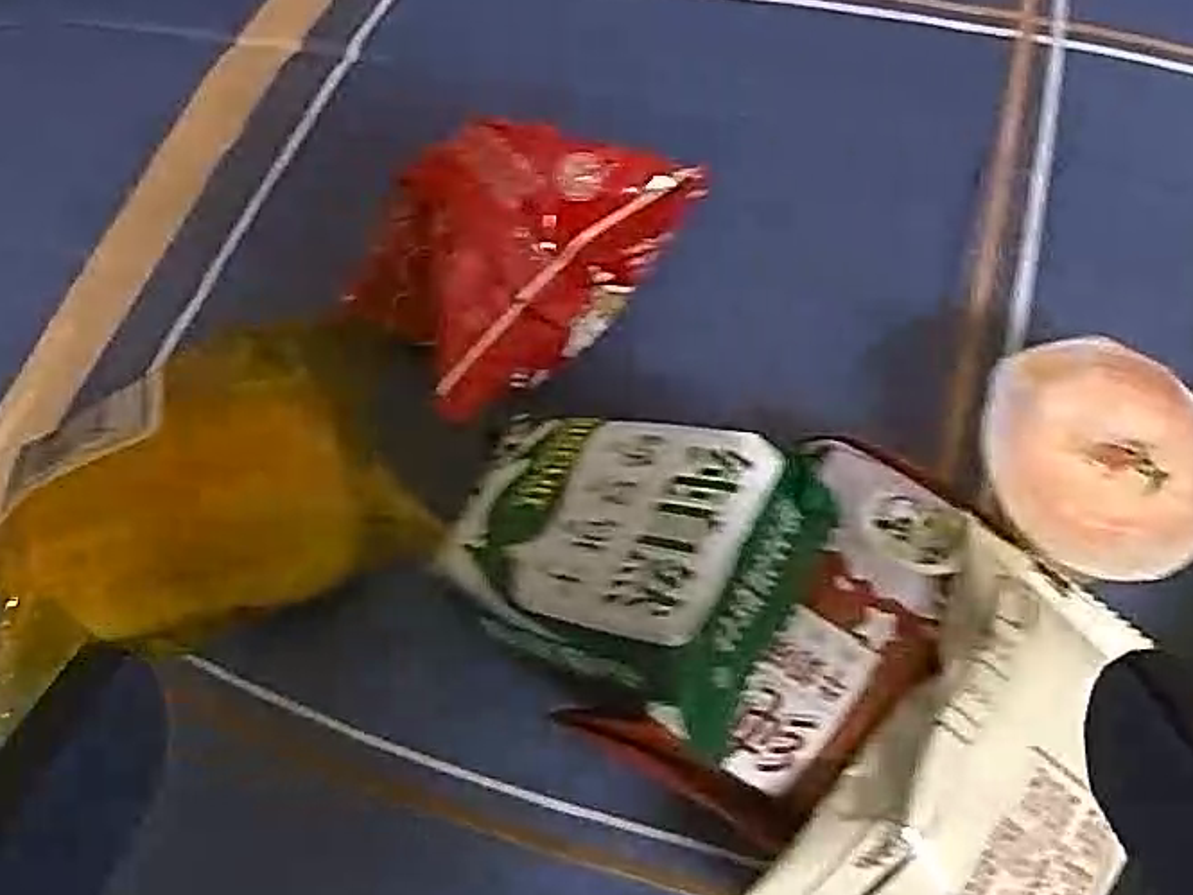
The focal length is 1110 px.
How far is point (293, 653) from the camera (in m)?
0.22
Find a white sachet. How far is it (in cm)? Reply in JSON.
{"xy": [957, 861], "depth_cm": 15.0}
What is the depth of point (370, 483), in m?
0.21
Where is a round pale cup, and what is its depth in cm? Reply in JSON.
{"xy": [1107, 458], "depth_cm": 17.9}
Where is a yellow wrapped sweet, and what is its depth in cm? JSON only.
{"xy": [200, 501], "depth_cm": 19.8}
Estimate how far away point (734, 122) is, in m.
0.28
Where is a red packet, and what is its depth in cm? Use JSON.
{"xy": [524, 250], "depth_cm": 21.4}
